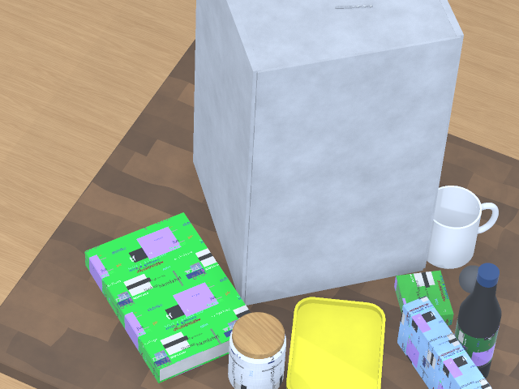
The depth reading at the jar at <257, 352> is 9 feet.
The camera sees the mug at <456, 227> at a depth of 10 feet.
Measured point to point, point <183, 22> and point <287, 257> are 6 feet apart.
